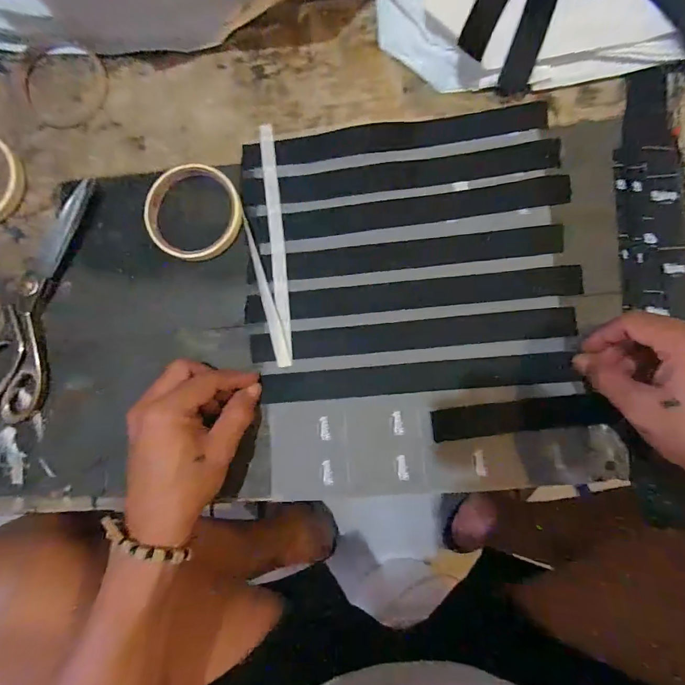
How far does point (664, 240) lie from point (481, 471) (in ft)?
0.808

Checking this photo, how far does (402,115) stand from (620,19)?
0.191 m

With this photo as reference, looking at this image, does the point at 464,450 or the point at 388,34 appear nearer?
the point at 464,450

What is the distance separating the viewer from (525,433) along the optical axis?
0.325 metres

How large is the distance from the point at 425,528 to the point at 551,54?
0.629 metres

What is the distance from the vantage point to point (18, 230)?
14.48 inches

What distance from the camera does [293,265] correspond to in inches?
14.25

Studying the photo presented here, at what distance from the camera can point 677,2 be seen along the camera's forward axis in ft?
1.081

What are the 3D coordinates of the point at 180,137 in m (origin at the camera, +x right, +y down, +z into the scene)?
(-0.153, -0.194, 0.379)

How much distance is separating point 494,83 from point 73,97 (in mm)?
394

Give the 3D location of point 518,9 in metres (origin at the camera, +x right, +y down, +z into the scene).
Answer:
(0.149, -0.283, 0.339)

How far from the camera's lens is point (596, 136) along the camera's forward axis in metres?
0.349

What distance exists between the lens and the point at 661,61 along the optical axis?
336mm

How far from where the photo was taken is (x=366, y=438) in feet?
1.099

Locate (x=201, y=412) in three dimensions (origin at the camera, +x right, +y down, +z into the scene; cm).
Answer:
(-10.3, 5.1, 29.1)

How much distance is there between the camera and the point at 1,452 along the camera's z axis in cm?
35.5

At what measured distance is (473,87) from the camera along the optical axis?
359mm

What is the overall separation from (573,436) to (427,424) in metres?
0.118

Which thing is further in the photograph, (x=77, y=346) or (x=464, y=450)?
(x=77, y=346)

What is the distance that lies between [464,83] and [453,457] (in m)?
0.331

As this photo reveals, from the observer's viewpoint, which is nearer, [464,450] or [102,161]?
[464,450]
